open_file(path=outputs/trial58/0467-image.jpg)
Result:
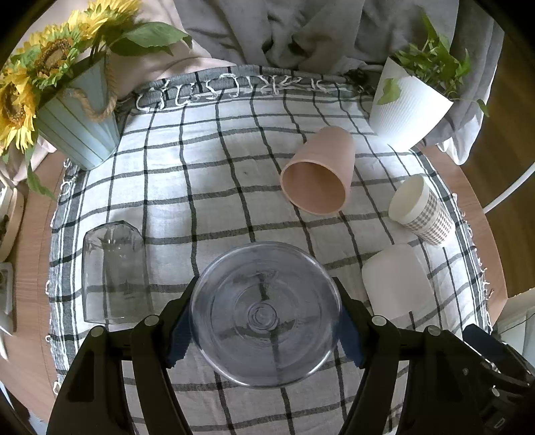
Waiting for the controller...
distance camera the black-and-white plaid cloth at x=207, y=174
246 mm.
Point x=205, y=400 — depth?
141 mm.
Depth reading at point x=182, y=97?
303 mm.
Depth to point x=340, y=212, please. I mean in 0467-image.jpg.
240 mm.
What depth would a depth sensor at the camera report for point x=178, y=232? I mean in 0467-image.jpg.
211 mm.
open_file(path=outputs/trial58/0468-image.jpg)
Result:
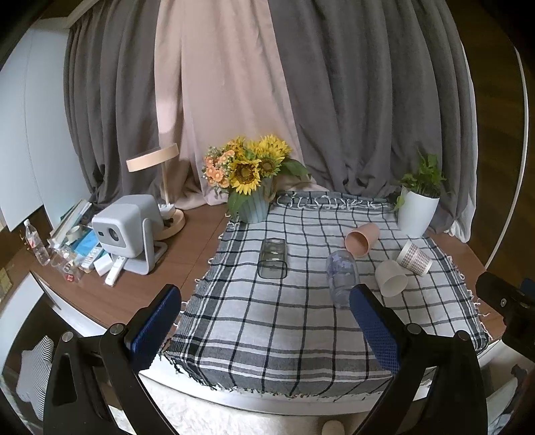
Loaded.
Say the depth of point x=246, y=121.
632 mm.
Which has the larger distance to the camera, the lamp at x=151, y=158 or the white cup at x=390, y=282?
The lamp.
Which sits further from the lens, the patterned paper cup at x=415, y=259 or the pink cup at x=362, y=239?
The pink cup.
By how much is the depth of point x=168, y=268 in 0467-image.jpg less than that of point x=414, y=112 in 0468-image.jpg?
273 mm.
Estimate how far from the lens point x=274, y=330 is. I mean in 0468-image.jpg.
351 mm.
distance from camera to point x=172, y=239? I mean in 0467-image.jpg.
208 mm.
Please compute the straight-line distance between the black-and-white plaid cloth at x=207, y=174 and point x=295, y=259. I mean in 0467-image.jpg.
198 mm.
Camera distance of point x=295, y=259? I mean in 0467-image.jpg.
87 mm.
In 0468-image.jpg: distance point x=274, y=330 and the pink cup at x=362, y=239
329 mm.
